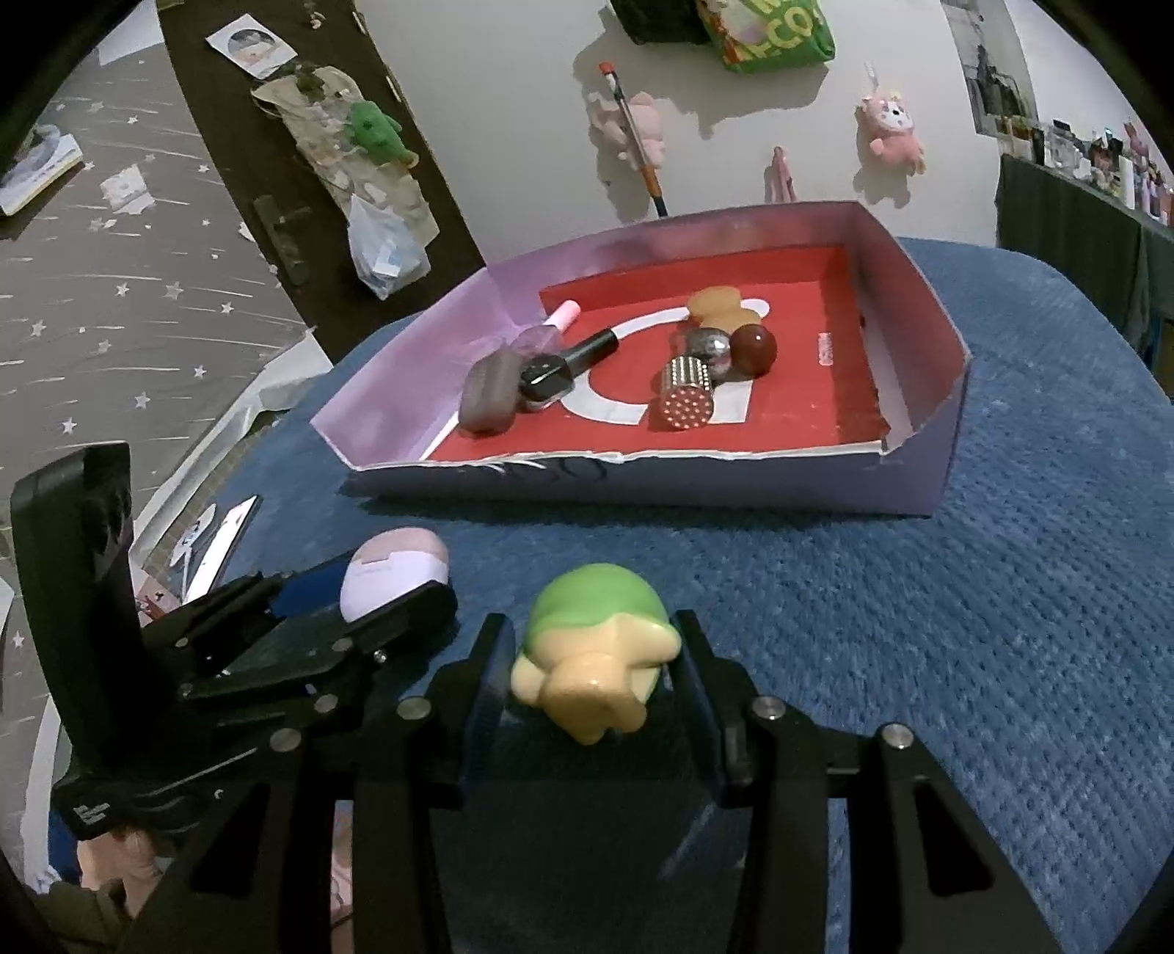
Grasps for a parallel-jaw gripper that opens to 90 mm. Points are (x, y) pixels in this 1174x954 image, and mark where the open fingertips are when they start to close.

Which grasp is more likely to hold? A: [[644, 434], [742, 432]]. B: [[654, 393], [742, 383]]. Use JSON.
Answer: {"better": "B", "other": "misses"}

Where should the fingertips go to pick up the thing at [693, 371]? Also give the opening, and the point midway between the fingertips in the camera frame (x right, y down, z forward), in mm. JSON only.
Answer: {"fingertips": [[647, 398], [798, 372]], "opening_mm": 81, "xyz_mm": [69, -64, 218]}

